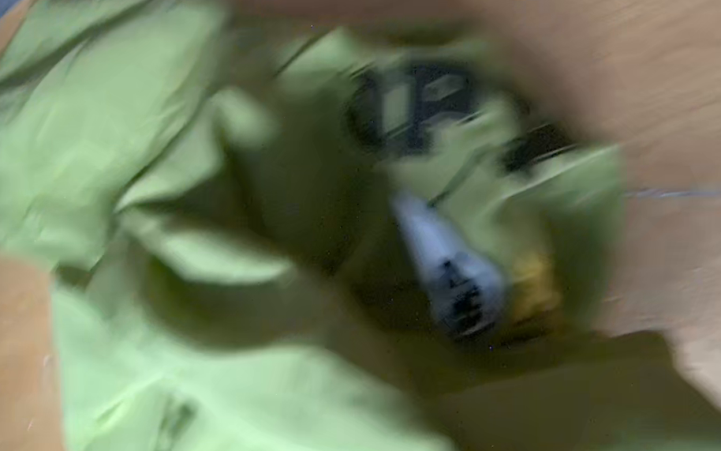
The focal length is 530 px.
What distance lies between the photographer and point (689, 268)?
29.3cm

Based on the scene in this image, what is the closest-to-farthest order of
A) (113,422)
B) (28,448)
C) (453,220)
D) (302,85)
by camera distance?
1. (453,220)
2. (302,85)
3. (113,422)
4. (28,448)

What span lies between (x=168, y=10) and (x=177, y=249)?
195 millimetres

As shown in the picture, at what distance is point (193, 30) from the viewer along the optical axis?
0.33 m

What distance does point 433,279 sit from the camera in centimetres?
21.8

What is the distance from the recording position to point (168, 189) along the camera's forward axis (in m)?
0.23

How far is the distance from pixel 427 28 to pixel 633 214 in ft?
0.49

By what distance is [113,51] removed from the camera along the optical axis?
337 millimetres

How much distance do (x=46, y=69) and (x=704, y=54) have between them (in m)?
0.40

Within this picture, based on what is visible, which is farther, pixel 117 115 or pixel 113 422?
pixel 117 115

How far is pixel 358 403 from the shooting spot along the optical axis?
15.7 cm

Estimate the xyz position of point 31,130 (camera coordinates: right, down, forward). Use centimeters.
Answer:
(-24.0, -6.5, 35.6)

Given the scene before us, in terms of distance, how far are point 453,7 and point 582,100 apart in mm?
88

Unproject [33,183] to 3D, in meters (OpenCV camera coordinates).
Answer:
(-0.247, -0.030, 0.372)

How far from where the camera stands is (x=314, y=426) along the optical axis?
16.2 centimetres

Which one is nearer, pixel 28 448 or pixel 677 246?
pixel 677 246

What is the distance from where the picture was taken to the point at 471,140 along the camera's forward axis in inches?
8.01

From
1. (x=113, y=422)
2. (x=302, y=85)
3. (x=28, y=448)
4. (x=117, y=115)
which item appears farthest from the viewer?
(x=28, y=448)

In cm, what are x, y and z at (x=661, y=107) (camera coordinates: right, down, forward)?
(15.3, -5.8, 29.1)

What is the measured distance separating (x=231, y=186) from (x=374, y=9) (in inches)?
6.20

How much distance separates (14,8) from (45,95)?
153 millimetres

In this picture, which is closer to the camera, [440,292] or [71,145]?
[440,292]

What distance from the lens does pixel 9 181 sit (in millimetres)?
373
